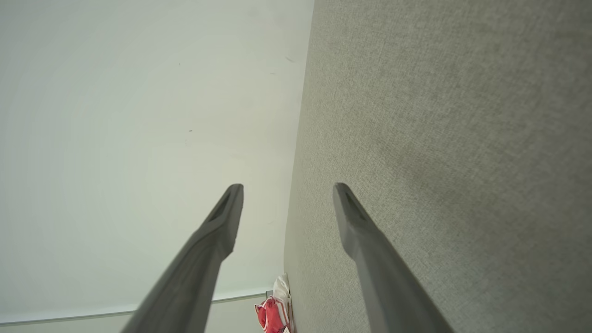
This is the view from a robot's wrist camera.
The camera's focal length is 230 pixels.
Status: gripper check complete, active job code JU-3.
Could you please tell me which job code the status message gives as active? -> The active job code is JU-3.
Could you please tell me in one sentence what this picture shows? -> It shows two dark gripper fingers in front of a grey textured surface and a plain pale area, with a small red and white item near the bottom edge.
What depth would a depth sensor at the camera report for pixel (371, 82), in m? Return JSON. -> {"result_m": 0.159}
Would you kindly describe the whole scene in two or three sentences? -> A grey, fabric-like surface fills the right side of the view, and a smooth, pale area fills most of the left. Two dark gripper fingers reach up from the bottom, and a red and white item is partly visible between them at the lower edge.
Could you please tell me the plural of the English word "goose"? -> Geese
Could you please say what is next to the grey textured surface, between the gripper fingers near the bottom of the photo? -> A red and white item is next to the grey surface there.
